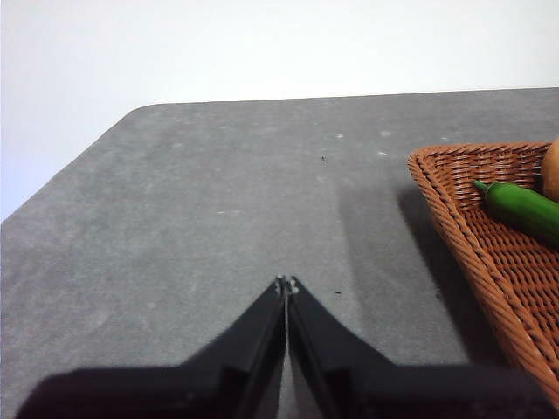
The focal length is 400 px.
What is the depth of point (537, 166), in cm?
36.9
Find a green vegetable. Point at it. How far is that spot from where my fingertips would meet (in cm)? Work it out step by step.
Where the fingertips would meet: pixel (285, 290), depth ~ 13.3 cm
Green vegetable: pixel (515, 205), depth ~ 32.8 cm
Forward = object depth - fingertip depth = 32.8 - 13.3 = 19.5 cm
Right of the fingertips ~ 18.9 cm
Down from the fingertips ~ -3.1 cm
Straight-line distance = sqrt(forward**2 + right**2 + down**2) = sqrt(19.5**2 + 18.9**2 + (-3.1)**2) = 27.3 cm
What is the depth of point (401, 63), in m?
0.703
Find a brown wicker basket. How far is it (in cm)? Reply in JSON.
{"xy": [511, 270], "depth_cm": 29.7}
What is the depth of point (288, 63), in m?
0.706
